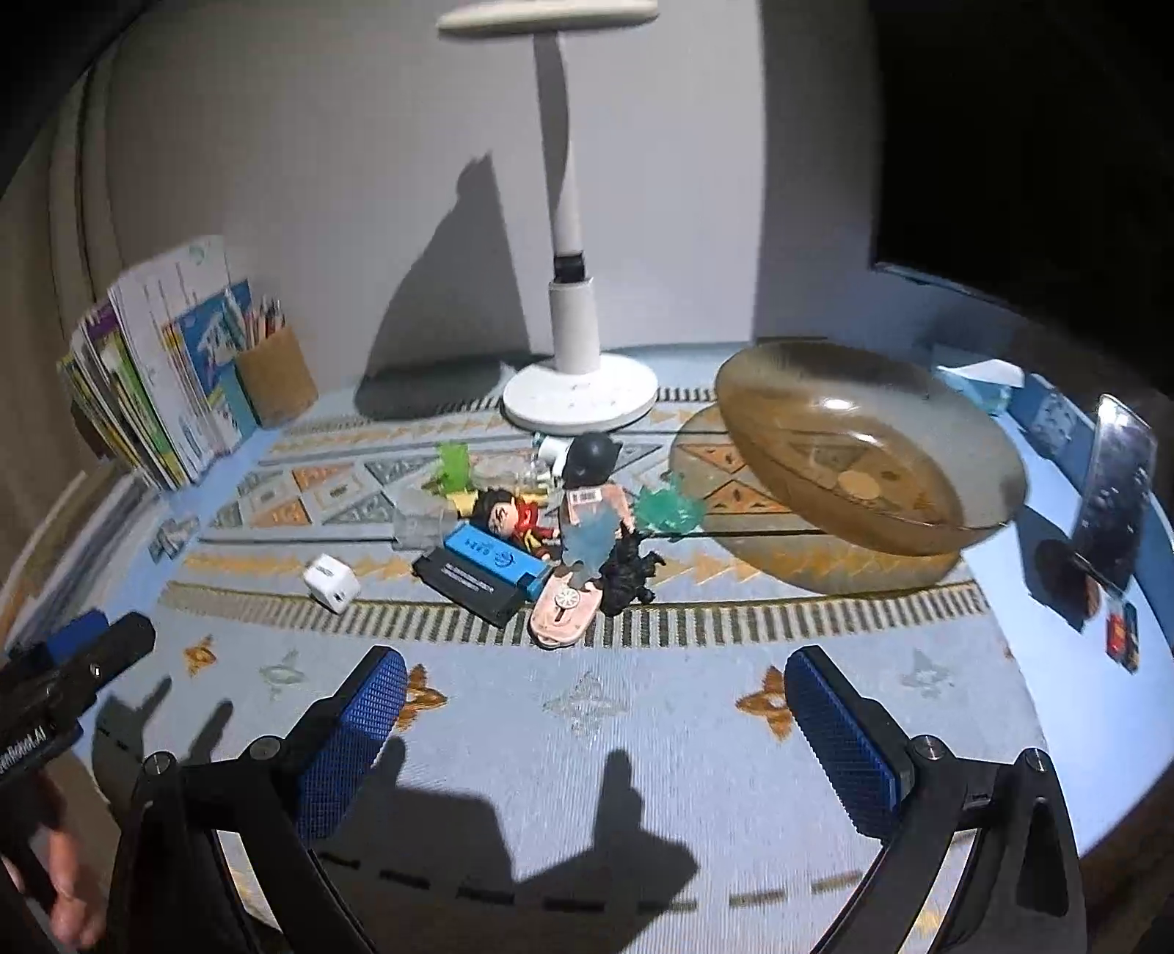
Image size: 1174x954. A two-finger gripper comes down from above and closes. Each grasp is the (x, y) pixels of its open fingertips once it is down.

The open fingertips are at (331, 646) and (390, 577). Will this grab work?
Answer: No

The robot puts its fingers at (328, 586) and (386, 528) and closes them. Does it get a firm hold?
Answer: No

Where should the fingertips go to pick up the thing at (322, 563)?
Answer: [[318, 613], [356, 572]]

